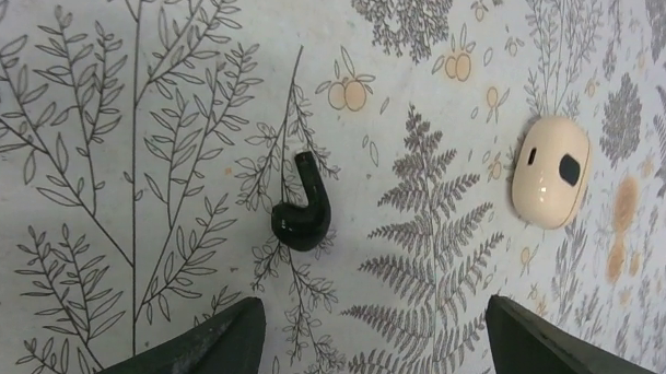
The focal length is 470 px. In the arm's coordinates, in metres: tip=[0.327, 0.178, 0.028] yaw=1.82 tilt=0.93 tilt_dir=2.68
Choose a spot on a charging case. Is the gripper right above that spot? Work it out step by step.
Charging case: at (556, 156)
Where the gripper would land: (323, 282)
Offset right in the image ≈ 0.117 m
Offset up in the image ≈ 0.041 m
Image right, in the arm's axes = (cos(yaw), sin(yaw)) = (cos(1.82), sin(1.82)) = (-0.247, 0.969)
Image up, in the arm's axes = (-sin(yaw), cos(yaw)) = (-0.969, -0.247)
Move = offset right × image right + offset up × image up = 0.117 × (-0.247, 0.969) + 0.041 × (-0.969, -0.247) = (-0.069, 0.103) m
Target = tip + move = (0.327, 0.178) + (-0.069, 0.103) = (0.258, 0.281) m
Length of the move = √((-0.069)² + 0.103²) = 0.124 m
Lined up (within 0.02 m)? 0.124 ≥ 0.02, so no
